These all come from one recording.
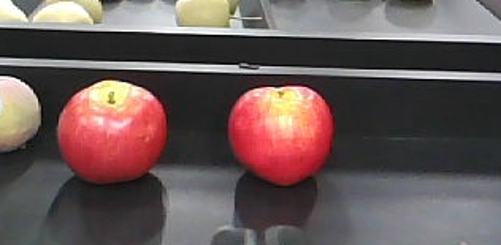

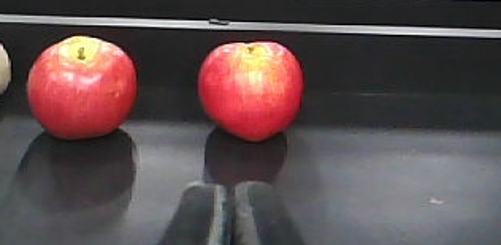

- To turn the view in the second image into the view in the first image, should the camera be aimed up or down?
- up
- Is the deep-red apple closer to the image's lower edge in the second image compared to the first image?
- no
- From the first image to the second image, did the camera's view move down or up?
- down
